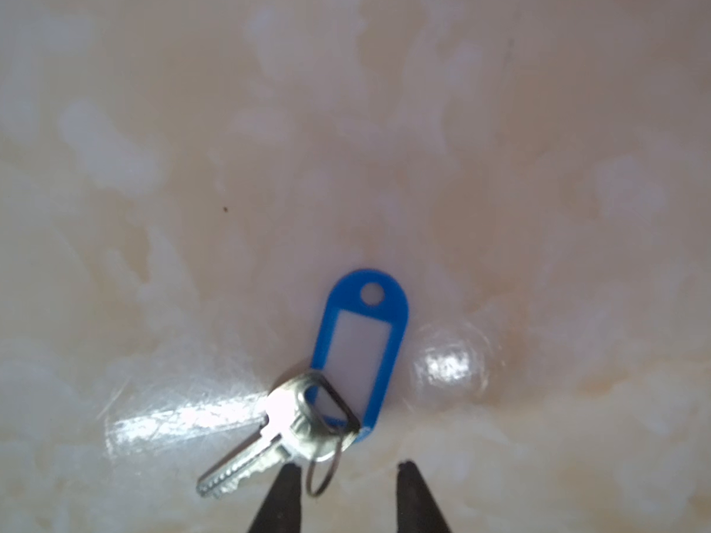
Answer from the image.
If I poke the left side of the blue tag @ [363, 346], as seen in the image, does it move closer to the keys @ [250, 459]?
No.
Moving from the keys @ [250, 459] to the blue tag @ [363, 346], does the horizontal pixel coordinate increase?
Yes.
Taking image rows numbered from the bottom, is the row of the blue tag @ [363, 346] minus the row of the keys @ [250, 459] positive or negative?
Positive.
